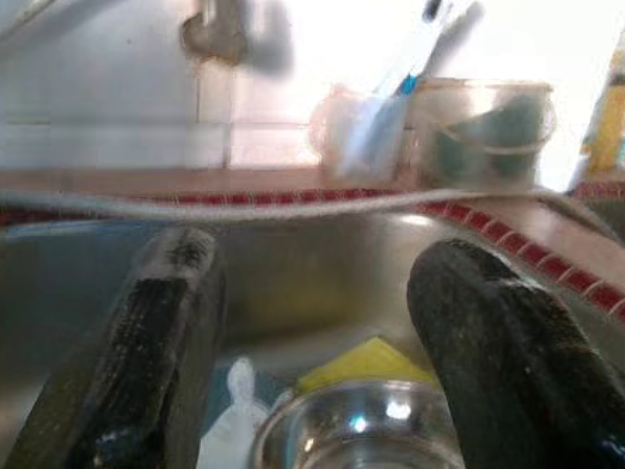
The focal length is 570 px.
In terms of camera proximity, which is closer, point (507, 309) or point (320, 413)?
point (507, 309)

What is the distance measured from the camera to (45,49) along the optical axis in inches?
15.26

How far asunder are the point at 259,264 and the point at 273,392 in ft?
0.330

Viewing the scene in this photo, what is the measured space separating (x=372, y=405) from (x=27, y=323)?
8.94 inches

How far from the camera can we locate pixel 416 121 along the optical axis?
0.472 meters

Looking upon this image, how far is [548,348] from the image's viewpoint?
2.72 inches

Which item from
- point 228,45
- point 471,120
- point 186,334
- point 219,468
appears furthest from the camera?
point 471,120

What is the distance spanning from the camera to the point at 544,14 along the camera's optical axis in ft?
1.659

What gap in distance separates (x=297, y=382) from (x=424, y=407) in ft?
0.409

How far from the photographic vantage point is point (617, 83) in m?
0.610

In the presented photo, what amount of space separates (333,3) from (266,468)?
35.6 cm

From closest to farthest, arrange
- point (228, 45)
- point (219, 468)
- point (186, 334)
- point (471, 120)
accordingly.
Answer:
point (186, 334)
point (219, 468)
point (228, 45)
point (471, 120)

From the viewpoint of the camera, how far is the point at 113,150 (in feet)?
1.439

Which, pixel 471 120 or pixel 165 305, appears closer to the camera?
pixel 165 305

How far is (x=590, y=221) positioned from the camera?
0.553m

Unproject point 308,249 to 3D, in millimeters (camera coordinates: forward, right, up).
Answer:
(446, -4, -11)

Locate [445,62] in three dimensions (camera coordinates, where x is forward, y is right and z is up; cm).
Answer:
(53.5, 12.5, 16.2)

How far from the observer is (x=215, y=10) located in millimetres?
363

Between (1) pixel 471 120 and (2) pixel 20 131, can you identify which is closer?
(2) pixel 20 131

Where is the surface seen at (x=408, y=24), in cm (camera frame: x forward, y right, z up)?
(50.2, 8.5, 18.7)

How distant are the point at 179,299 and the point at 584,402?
4.8 centimetres

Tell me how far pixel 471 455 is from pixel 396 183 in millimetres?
411

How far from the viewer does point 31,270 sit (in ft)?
1.168
